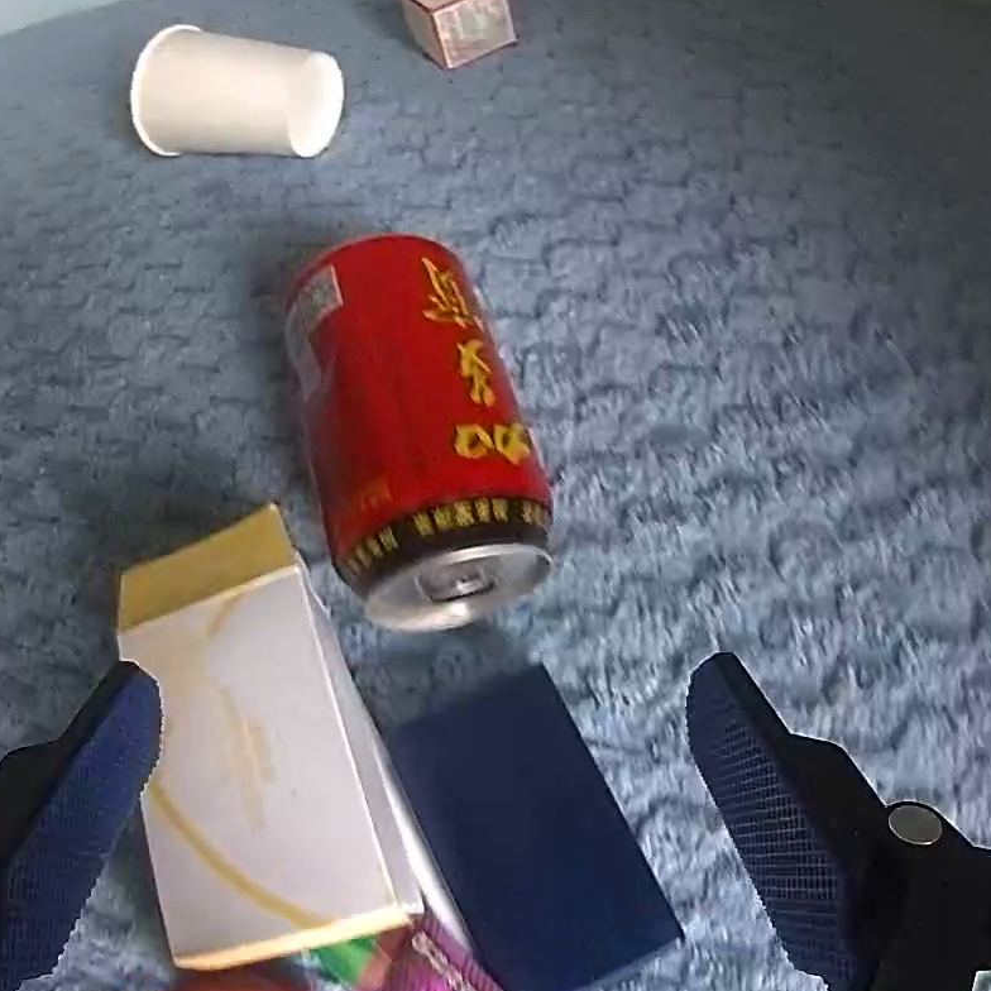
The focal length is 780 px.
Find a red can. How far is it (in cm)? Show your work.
Position in the image: (420, 422)
Endpoints: (306, 458), (520, 405)
Size in the image = sqrt((520 - 306)^2 + (458 - 405)^2) = 220 px
Physical size ≈ 6.3 cm
Distance = focal length * physical size / size in the image = 780 * 6.3 / 220 = 22.3 cm
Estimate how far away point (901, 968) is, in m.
0.052
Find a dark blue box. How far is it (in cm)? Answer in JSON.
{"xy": [530, 834], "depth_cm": 19.1}
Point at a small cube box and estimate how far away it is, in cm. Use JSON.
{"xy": [458, 10], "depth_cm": 35.1}
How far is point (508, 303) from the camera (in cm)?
29.9
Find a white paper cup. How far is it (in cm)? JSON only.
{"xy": [233, 92], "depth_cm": 32.9}
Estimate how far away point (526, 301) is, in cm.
29.8
